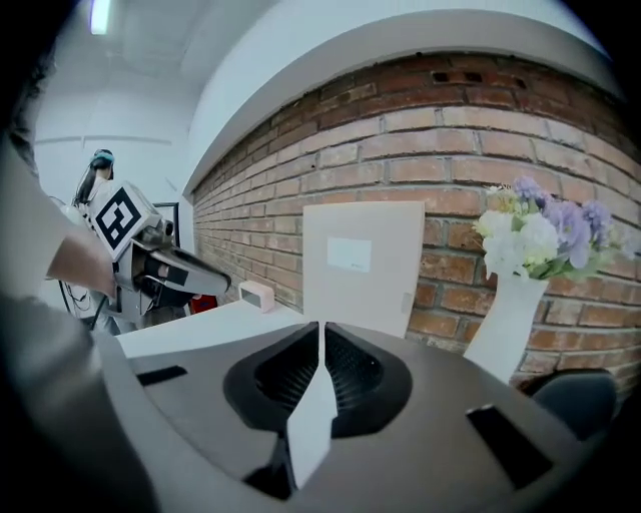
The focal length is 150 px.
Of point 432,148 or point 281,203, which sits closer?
point 432,148

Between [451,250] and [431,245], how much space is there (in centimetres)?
3.8

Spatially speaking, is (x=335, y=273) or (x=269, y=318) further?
(x=269, y=318)

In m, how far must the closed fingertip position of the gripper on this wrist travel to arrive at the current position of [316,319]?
0.268

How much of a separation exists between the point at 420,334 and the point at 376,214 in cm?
26.6

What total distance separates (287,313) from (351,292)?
0.917ft

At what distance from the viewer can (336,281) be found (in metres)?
0.302

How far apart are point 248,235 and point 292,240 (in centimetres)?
29.6

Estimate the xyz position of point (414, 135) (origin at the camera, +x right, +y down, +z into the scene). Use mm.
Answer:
(184, -232, 234)

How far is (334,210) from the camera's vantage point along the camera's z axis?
0.938ft

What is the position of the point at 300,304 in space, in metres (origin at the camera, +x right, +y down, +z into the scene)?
(-0.069, 0.171, 0.468)

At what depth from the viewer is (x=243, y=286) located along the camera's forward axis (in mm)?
488

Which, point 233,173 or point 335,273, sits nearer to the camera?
point 335,273

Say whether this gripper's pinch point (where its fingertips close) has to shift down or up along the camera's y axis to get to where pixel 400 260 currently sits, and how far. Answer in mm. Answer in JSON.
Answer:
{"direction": "up", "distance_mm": 39}

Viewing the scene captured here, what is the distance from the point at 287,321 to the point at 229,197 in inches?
29.05

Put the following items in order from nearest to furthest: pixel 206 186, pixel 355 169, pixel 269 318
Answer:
pixel 355 169, pixel 269 318, pixel 206 186

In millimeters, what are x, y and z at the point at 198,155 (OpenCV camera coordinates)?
(-809, -622, 727)

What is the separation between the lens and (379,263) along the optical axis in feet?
0.804

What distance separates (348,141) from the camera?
321 mm

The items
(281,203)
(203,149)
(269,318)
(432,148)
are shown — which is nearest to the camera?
(432,148)

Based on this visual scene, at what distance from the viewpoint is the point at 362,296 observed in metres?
0.270

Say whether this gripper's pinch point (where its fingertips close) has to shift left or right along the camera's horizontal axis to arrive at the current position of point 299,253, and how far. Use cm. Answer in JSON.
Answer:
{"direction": "left", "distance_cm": 6.1}

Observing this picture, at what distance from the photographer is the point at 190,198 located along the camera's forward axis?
1555 millimetres

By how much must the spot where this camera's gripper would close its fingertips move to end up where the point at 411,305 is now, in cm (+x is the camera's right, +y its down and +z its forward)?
(15.3, 3.7, 11.5)

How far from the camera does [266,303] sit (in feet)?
1.494

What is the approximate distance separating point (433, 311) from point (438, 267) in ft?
0.296

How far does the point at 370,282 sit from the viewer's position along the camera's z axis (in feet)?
0.846
